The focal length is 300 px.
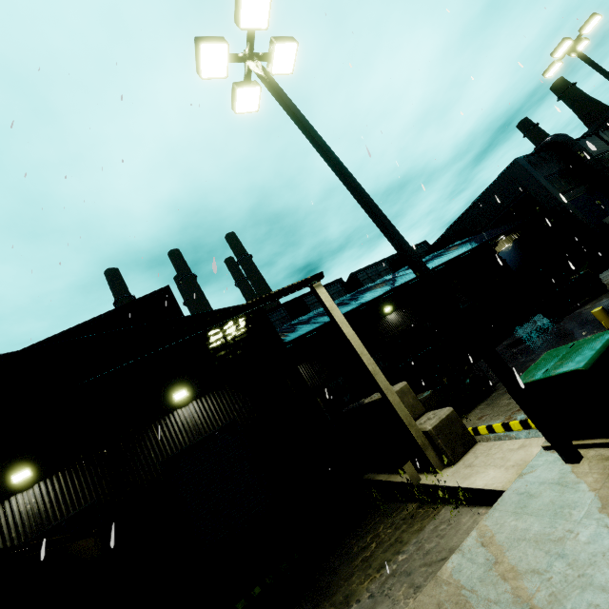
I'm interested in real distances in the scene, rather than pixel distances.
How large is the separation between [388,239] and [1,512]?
1354cm

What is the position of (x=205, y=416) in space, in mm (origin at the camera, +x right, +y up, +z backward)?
(-3840, -4317, -11758)

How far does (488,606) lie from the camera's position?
304cm

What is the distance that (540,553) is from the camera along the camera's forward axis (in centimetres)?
325

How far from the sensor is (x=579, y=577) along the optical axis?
2.79 meters

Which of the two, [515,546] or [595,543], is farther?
[515,546]

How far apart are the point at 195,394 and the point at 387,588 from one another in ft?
29.6

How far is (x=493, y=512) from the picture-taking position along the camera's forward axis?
169 inches

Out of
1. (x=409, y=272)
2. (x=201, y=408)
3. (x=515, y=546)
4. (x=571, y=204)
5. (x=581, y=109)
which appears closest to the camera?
(x=515, y=546)

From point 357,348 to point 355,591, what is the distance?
188 inches

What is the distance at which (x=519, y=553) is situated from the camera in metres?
3.41

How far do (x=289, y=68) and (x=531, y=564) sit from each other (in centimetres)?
1009

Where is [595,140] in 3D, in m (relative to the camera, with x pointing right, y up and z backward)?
(29.25, 16.52, -30.64)

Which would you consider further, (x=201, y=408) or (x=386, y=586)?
(x=201, y=408)

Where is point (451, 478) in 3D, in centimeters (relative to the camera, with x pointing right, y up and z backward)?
(312, -368, -646)

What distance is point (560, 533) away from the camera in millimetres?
3328

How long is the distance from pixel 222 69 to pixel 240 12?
1.08 meters

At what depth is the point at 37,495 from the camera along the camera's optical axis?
9.58 metres

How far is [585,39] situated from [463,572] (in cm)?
2191

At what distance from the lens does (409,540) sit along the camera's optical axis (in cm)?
614

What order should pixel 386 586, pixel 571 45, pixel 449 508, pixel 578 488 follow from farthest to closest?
pixel 571 45
pixel 449 508
pixel 386 586
pixel 578 488

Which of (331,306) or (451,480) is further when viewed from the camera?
(331,306)

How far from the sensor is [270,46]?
23.2ft
